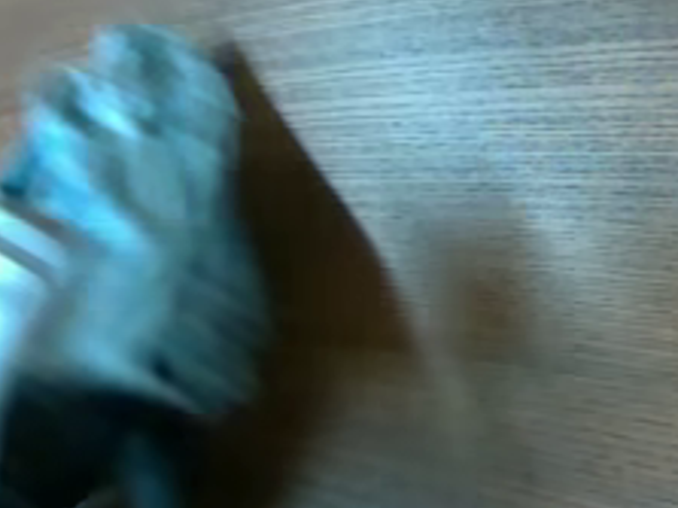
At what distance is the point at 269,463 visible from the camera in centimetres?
39.0

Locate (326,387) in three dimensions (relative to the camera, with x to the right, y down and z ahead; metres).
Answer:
(-0.003, 0.048, 0.368)

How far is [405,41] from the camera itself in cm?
33.5

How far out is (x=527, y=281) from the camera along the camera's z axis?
30.7 cm

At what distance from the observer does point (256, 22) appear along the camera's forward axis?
385 mm

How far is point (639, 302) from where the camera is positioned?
28.0 centimetres

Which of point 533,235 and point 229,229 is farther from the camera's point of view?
point 229,229

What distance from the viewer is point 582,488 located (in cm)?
29.7

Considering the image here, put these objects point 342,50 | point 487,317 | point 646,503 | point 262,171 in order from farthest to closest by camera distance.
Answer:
point 262,171 → point 342,50 → point 487,317 → point 646,503

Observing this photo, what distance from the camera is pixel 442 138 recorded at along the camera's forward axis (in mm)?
327

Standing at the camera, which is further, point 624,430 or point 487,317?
point 487,317

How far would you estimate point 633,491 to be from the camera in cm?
28.5

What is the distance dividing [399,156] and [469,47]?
0.151 ft

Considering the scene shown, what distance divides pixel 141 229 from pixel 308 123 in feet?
0.27

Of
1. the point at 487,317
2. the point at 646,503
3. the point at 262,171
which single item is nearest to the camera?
the point at 646,503

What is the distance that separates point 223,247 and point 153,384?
0.182 ft

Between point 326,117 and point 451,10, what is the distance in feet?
0.21

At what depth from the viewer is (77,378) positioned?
0.31 m

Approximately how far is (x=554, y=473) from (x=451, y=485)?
0.04 meters

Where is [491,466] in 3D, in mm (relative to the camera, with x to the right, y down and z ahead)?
(50, 68, 319)

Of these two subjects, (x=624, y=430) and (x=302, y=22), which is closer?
(x=624, y=430)

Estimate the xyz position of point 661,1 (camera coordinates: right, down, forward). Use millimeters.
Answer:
(93, -72, 270)

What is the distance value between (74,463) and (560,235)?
0.16 m
